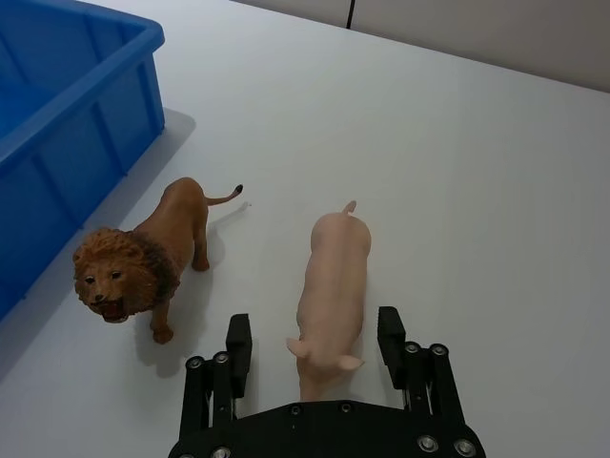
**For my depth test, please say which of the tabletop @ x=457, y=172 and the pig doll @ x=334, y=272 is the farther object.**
tabletop

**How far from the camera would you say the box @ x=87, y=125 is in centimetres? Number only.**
19.6

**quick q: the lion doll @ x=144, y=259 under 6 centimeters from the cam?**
No

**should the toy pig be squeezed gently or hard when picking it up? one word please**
gently

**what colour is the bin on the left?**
the bin is blue.

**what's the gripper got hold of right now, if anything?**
nothing yet, the jaws are open

